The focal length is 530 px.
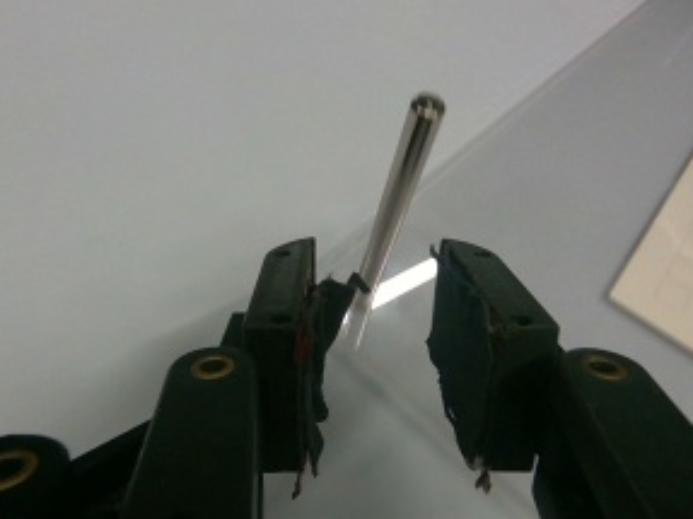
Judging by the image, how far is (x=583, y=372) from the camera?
7.1 cm

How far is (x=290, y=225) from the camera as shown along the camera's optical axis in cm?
16.0

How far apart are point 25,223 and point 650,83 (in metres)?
0.24

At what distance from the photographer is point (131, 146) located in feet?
0.56

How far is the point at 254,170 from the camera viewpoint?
172mm

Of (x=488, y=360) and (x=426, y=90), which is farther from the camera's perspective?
(x=426, y=90)

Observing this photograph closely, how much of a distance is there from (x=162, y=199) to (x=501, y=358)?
4.76 inches

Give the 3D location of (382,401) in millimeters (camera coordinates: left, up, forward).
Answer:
(-9, -36, 131)

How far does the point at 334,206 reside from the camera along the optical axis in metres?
0.17

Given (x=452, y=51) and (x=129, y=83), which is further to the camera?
(x=452, y=51)

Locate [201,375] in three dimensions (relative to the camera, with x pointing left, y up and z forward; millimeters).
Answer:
(19, -15, 69)

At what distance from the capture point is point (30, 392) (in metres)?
0.12

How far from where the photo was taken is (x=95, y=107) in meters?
0.18

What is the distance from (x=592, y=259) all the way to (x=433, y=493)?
0.295 ft

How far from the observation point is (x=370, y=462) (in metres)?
0.12

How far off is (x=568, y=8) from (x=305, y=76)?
139mm

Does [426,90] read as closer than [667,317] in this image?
No

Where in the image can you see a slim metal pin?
(399, 196)
